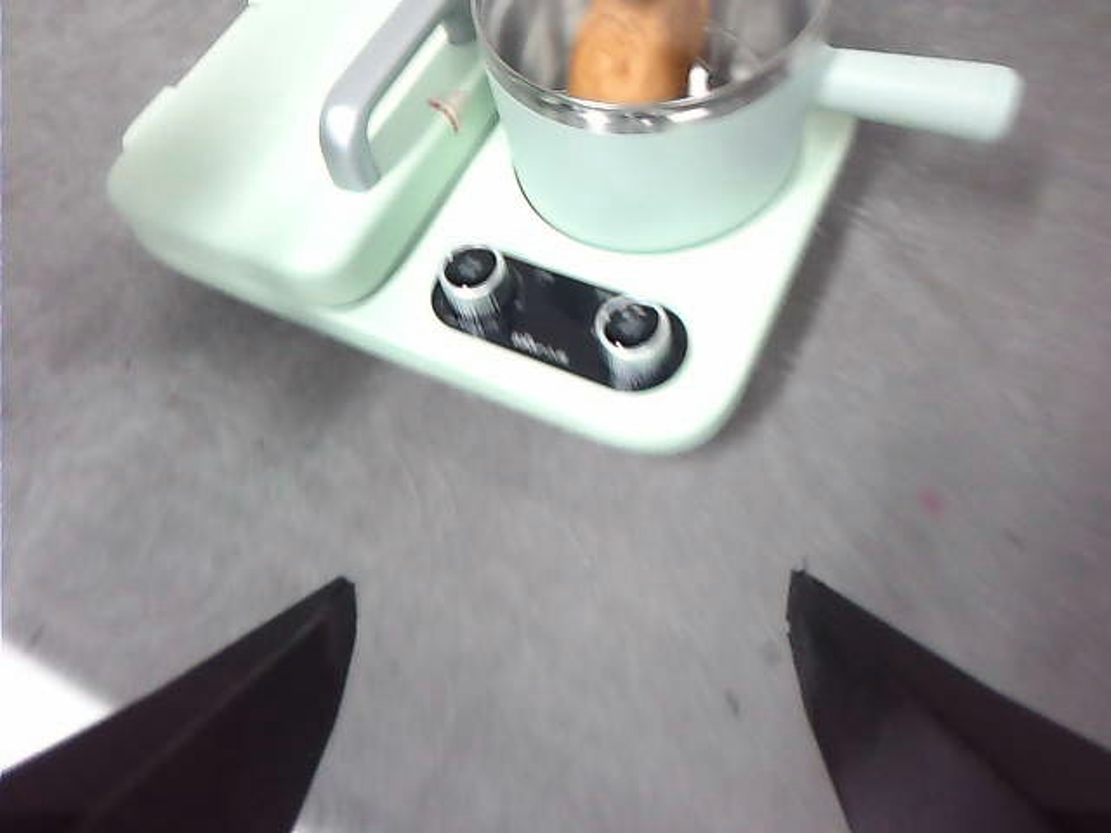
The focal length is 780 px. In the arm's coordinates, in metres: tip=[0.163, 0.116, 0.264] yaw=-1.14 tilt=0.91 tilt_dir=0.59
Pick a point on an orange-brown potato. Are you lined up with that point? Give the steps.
Orange-brown potato: pixel (637, 47)
Going straight down, the gripper lands at: (677, 773)
Error right in the picture: about 0.009 m, after correcting for the viewing angle (in raw pixels, the point is left of the landing spot)
Error up in the picture: about 0.282 m
Picture right, in the arm's axes = (cos(yaw), sin(yaw)) = (cos(-1.14), sin(-1.14)) = (0.418, -0.909)
Picture up, in the arm's axes = (-sin(yaw), cos(yaw)) = (0.909, 0.418)
Move = error right * picture right + error up * picture up = 0.009 * (0.418, -0.909) + 0.282 * (0.909, 0.418) = (0.260, 0.110) m
New position = tip + move = (0.163, 0.116) + (0.260, 0.110) = (0.423, 0.226) m
Length of the move = sqrt(0.260^2 + 0.110^2) = 0.282 m
Lined up (within 0.02 m)? 0.282 >= 0.02, so no
